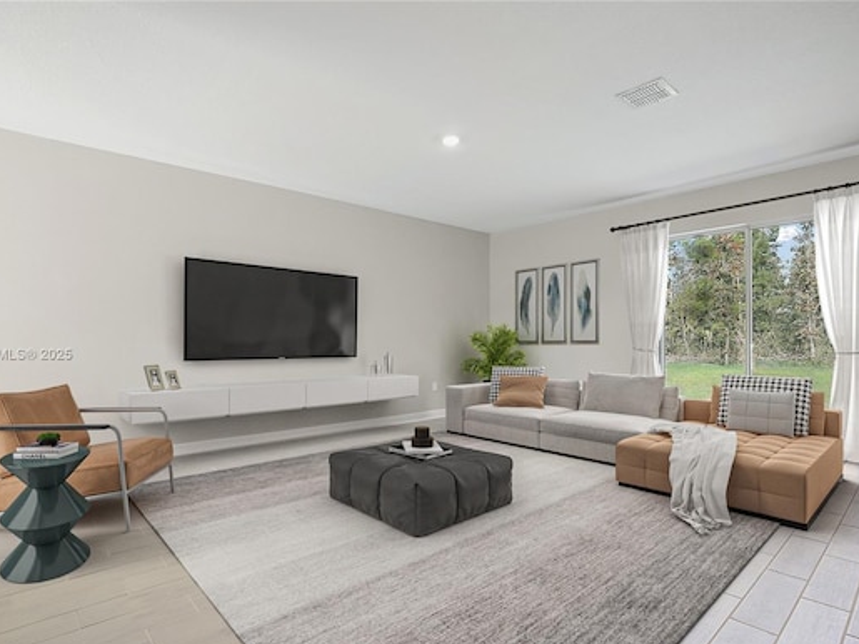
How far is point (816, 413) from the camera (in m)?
3.426
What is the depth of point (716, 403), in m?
3.930
